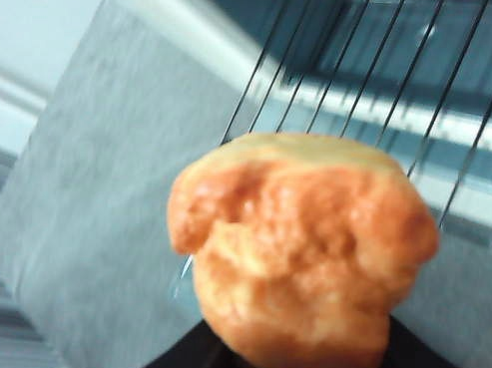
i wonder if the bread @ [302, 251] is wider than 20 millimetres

Yes

